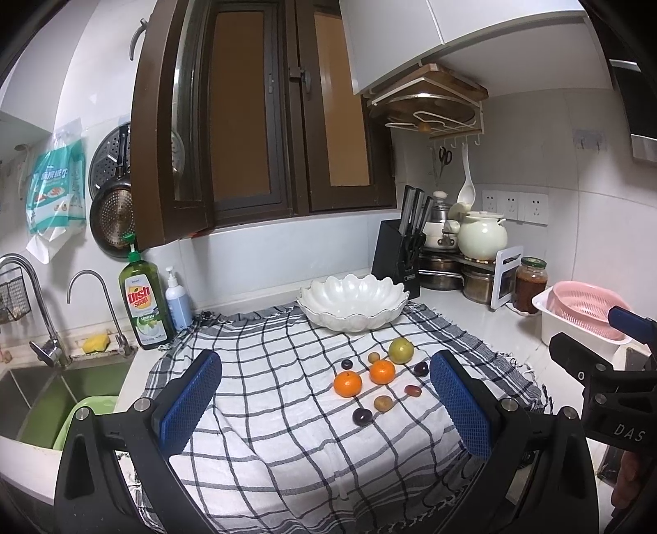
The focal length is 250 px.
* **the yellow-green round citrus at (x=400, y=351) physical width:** 50 mm.
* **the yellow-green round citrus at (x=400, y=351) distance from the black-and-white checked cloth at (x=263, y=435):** 277 mm.
